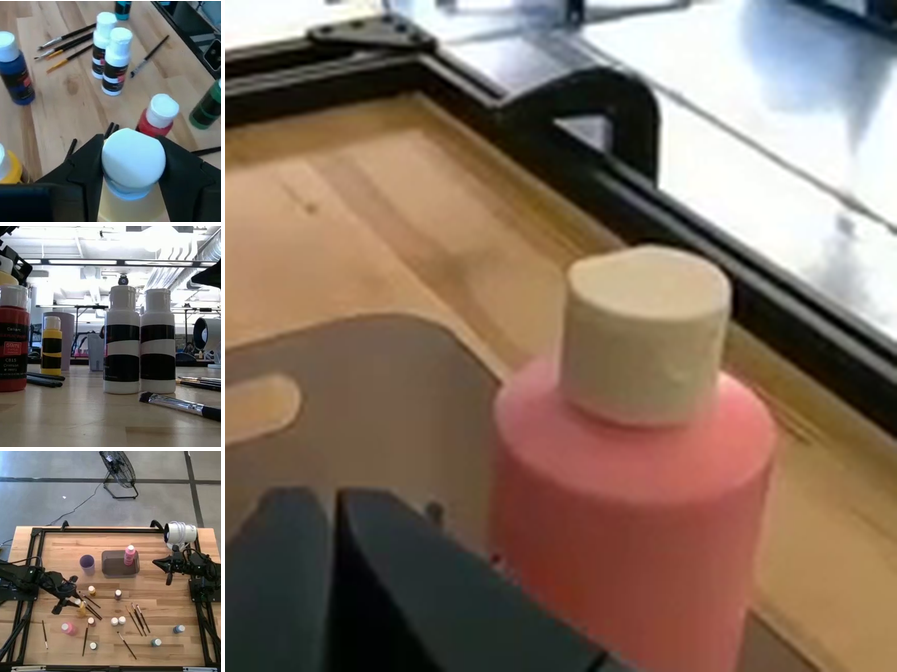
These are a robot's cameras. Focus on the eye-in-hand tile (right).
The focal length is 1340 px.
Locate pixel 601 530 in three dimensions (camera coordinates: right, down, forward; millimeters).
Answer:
(6, 32, 230)

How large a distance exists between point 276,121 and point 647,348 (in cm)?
55.5

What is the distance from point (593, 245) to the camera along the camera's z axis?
0.621m

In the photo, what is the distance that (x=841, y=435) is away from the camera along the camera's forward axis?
503 mm

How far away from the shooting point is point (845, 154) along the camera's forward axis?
289.6cm

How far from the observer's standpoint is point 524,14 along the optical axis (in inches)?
141.62

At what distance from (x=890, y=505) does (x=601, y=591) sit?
255 mm

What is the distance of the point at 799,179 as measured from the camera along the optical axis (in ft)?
9.153

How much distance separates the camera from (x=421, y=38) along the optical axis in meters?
0.794

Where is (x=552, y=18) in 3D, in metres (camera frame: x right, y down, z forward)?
(-0.033, -0.829, 3.571)

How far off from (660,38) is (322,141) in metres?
2.851

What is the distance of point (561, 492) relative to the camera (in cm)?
23.5

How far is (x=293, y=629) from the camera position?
0.248ft

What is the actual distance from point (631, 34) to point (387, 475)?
3.197m

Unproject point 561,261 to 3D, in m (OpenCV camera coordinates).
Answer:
(-0.002, -0.033, 0.604)

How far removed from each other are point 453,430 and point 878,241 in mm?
2265

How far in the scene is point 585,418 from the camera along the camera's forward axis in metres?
0.245
